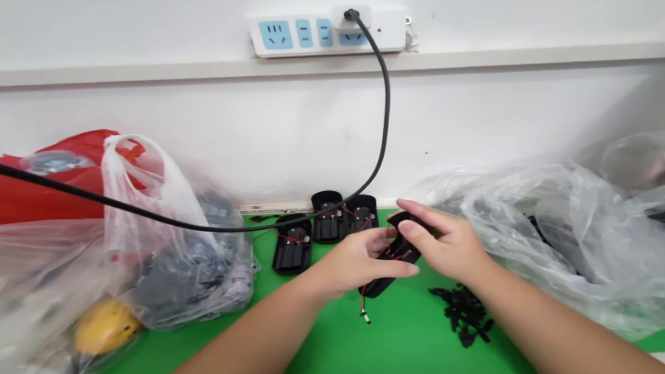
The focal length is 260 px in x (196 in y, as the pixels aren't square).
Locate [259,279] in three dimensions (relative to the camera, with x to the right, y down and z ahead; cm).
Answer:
(-10.8, 18.6, 40.4)

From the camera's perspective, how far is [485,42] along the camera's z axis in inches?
13.15

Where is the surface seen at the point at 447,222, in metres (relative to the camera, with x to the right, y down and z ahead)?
(0.125, 0.052, 0.265)

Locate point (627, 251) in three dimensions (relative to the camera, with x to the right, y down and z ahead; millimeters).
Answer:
(357, 103, 266)

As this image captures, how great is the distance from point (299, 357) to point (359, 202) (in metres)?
0.320

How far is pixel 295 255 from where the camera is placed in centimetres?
40.7

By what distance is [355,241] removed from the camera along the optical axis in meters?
0.297

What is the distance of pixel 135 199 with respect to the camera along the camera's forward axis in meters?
0.318

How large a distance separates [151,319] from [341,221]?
301 mm

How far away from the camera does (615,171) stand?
39.5 cm

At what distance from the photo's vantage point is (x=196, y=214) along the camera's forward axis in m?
0.320

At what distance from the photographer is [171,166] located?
31.1 cm

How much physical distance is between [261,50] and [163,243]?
32.4 centimetres

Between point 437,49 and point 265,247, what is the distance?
0.473 m

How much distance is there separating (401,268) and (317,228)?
0.231 metres

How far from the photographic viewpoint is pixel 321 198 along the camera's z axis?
52.4cm

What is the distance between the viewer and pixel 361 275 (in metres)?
0.247

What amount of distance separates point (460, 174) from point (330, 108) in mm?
265
